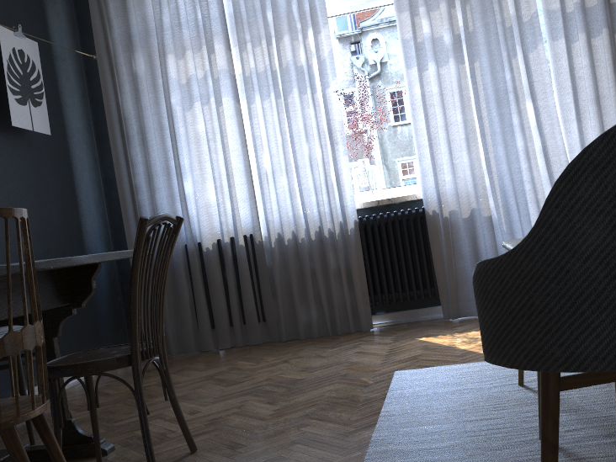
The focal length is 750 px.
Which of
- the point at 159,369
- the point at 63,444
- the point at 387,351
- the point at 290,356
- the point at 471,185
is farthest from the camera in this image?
the point at 471,185

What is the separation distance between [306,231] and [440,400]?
2.29 m

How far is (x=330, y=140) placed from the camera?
482cm

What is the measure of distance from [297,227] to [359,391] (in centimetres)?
194

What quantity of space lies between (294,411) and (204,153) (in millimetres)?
2548

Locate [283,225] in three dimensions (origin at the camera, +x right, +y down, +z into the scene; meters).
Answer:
(-0.16, -0.04, 4.89)

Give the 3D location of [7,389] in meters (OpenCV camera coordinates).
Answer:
(-1.57, 0.83, 3.90)

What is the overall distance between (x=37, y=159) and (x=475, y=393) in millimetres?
3081

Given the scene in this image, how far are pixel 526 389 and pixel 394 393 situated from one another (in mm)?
524

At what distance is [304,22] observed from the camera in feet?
15.8

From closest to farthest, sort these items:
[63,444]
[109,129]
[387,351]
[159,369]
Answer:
[159,369] < [63,444] < [387,351] < [109,129]

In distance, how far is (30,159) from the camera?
4487 mm

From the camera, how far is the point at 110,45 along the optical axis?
16.8 ft

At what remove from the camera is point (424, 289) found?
484 centimetres

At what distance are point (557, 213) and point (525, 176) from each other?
341 cm

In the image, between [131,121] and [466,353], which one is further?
[131,121]

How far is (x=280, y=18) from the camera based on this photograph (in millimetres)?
4903

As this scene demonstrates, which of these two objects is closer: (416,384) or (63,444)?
(63,444)

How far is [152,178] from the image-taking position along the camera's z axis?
5.13 m

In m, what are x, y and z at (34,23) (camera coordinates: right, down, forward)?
(-1.73, -1.31, 4.80)

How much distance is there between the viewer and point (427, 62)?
15.4 ft

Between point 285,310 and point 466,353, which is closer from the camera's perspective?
point 466,353

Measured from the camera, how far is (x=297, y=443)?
2462 mm
